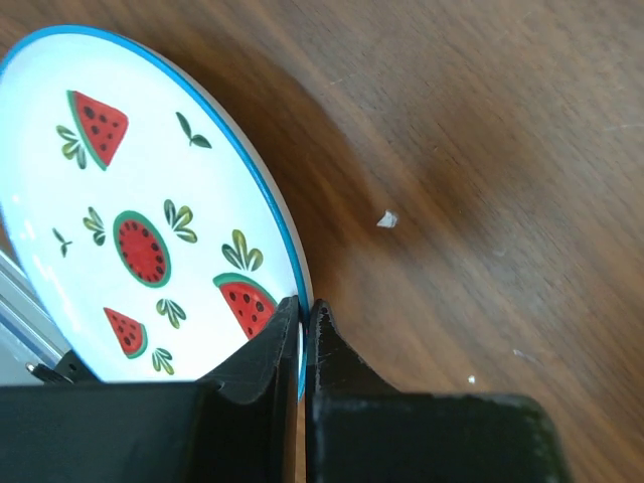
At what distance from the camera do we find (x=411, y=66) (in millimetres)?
137

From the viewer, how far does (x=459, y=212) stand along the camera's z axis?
0.153 meters

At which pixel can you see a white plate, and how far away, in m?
[141, 221], 0.189 m

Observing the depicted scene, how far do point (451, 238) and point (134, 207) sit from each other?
0.480ft

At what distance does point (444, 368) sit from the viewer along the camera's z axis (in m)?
0.185

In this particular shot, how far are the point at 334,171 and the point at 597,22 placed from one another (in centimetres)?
9.8

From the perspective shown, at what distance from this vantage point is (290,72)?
15.2cm

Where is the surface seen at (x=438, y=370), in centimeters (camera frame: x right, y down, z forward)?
(5.3, 6.0, 18.7)

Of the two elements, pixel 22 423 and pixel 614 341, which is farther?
pixel 614 341

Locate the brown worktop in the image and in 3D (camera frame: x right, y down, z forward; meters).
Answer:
(483,151), at (0.056, -0.034, 0.141)

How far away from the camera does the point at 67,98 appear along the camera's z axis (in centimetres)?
16.8

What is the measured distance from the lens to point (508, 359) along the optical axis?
17.2 centimetres

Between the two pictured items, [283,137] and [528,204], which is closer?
[528,204]

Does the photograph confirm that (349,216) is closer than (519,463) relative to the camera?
No

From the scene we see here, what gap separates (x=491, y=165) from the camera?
142 millimetres

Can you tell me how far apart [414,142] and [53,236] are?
19.9cm

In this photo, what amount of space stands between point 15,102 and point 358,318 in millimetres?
186

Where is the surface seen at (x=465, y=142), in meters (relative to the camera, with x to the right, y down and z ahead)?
(0.050, -0.037, 0.142)

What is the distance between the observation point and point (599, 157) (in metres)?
0.130
